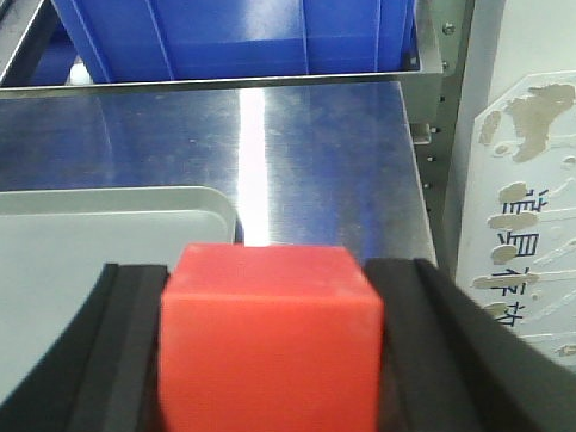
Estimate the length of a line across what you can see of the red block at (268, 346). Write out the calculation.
Physical size: about 3.4 cm
Endpoints: (160, 346), (382, 346)
Size in the image = 382 - 160 = 222 px
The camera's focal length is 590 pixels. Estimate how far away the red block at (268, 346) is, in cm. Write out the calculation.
Distance from the camera = focal length * physical size / size in the image = 590 * 3.4 / 222 = 9.0 cm
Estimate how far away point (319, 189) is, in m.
0.433
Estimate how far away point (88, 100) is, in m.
0.545
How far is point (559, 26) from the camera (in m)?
0.714
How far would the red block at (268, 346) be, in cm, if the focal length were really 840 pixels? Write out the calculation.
Distance from the camera = focal length * physical size / size in the image = 840 * 3.4 / 222 = 12.9 cm
